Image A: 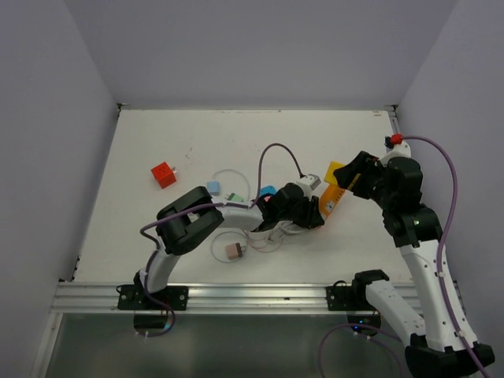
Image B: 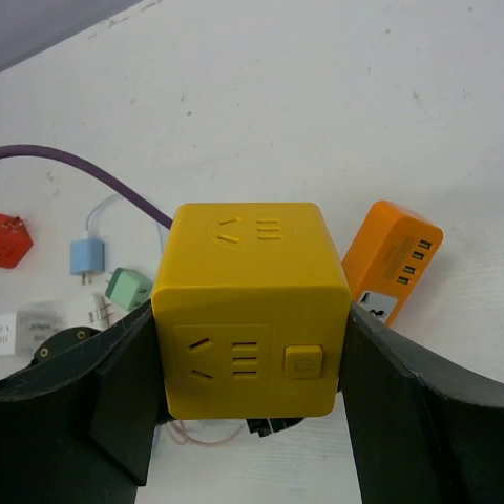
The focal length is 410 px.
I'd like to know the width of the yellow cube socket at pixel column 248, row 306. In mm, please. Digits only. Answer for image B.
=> 56
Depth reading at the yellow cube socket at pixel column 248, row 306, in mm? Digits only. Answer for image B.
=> 117
